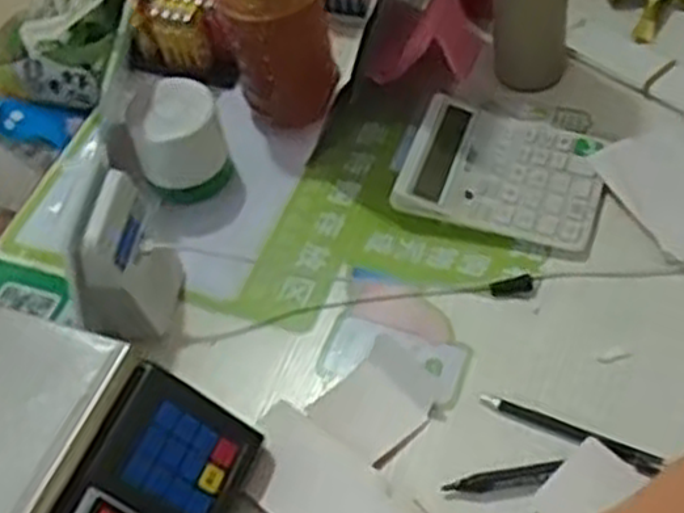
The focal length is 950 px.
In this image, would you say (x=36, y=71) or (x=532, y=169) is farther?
(x=36, y=71)

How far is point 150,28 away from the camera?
34.27 inches

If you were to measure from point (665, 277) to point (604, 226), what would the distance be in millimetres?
62

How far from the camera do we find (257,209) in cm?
82.3

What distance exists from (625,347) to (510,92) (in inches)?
10.73

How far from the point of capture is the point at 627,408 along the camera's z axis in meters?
0.661

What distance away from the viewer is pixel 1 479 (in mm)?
606

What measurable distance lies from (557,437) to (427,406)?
0.313 ft

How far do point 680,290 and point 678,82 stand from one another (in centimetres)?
21.4

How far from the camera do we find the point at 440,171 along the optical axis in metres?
0.775

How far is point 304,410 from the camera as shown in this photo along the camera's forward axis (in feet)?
2.301

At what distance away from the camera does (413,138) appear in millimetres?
806

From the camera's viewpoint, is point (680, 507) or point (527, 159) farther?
point (527, 159)

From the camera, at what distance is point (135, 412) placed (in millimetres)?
621

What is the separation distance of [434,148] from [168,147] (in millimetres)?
215

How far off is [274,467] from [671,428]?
0.277m

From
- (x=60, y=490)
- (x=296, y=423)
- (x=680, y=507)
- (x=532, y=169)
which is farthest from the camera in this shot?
(x=532, y=169)

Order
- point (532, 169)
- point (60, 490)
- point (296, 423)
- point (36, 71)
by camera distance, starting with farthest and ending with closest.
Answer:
1. point (36, 71)
2. point (532, 169)
3. point (296, 423)
4. point (60, 490)

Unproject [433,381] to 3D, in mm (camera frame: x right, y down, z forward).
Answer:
(67, 91, 696)

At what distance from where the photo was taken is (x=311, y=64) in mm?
792

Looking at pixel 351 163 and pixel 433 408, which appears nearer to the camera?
pixel 433 408

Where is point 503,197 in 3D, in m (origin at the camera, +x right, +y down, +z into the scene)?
(0.133, -0.048, 0.773)

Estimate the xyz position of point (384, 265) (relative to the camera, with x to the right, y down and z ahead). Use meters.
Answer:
(0.035, 0.007, 0.769)
